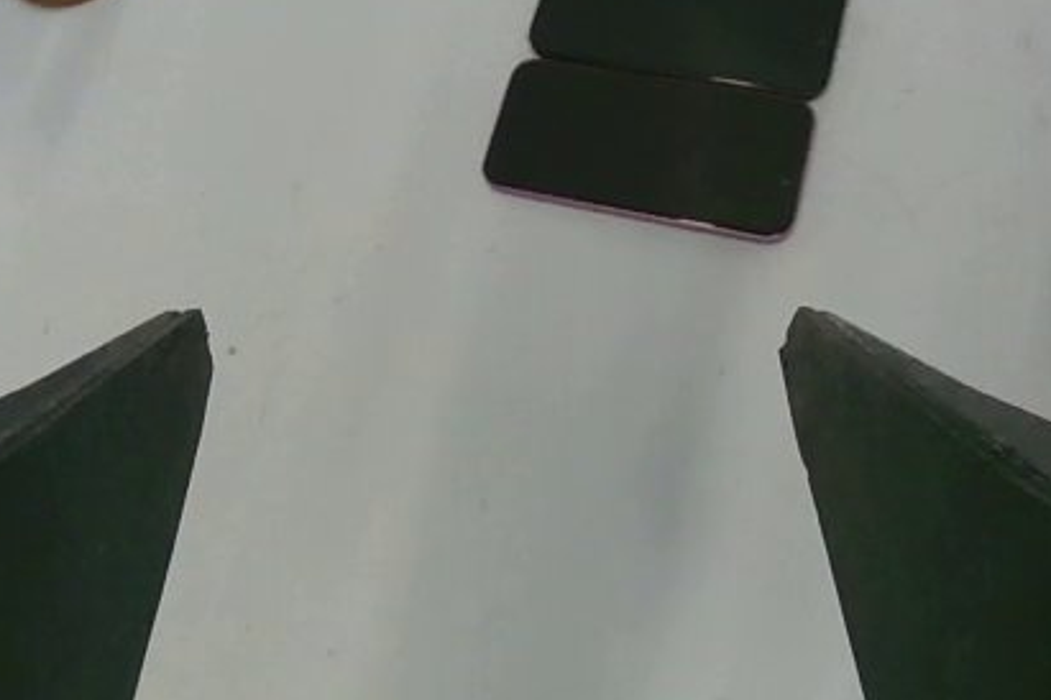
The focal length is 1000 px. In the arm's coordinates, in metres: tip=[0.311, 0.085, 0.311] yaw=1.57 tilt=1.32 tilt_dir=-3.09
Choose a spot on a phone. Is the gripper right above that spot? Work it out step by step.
Phone: pixel (699, 154)
Where the gripper would land: (641, 548)
Gap right in the picture ~ 0.037 m
Gap up in the picture ~ 0.167 m
Picture right, in the arm's axes = (cos(yaw), sin(yaw)) = (cos(1.57), sin(1.57)) = (0.001, 1.000)
Picture up, in the arm's axes = (-sin(yaw), cos(yaw)) = (-1.000, 0.001)
Move = gap right * picture right + gap up * picture up = 0.037 * (0.001, 1.000) + 0.167 * (-1.000, 0.001) = (-0.167, 0.037) m
Goal = tip + move = (0.311, 0.085) + (-0.167, 0.037) = (0.144, 0.122) m
Distance to move = sqrt((-0.167)**2 + 0.037**2) = 0.171 m
Lined up (within 0.02 m)? 0.171 >= 0.02, so no
